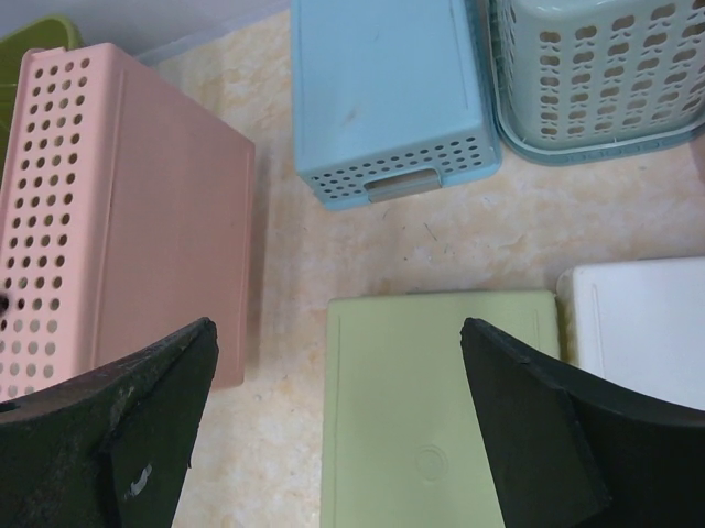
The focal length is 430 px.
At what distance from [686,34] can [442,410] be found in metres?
0.316

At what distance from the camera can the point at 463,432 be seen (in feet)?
1.077

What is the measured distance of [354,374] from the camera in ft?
1.219

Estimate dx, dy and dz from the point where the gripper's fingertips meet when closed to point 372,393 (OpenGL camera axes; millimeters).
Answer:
(21, -85, -213)

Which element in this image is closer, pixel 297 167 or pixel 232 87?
pixel 297 167

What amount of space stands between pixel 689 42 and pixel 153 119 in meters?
0.398

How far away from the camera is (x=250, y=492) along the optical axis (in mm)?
477

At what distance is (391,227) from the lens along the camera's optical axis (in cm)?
47.9

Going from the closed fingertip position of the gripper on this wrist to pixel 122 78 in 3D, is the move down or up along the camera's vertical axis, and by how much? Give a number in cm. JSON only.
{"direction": "up", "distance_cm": 16.2}

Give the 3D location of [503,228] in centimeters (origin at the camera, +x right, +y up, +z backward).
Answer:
(15.1, 3.9, -43.0)

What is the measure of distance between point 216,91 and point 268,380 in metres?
0.427

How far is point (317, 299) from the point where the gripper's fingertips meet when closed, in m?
0.349

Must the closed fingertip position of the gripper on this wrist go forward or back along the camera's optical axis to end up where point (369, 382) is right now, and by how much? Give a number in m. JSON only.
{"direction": "forward", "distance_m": 0.216}

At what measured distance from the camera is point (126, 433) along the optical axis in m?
0.086

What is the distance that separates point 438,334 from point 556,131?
0.221 meters

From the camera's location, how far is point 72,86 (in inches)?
12.33

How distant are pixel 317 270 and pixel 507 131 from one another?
0.251 meters

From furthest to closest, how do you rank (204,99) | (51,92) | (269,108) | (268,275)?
(204,99)
(269,108)
(268,275)
(51,92)

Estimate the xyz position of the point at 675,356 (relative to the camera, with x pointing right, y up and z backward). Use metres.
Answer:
(0.217, -0.060, -0.286)

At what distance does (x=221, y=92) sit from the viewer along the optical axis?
0.631m

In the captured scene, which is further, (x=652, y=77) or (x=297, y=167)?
(x=297, y=167)

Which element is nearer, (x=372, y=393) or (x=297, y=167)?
(x=372, y=393)

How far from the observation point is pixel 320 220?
1.695 ft

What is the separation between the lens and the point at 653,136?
0.383 metres

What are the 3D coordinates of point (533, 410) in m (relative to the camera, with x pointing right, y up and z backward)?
(0.040, -0.032, -0.095)

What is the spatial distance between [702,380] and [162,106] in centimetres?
44.5

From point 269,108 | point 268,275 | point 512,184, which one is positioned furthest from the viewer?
point 269,108
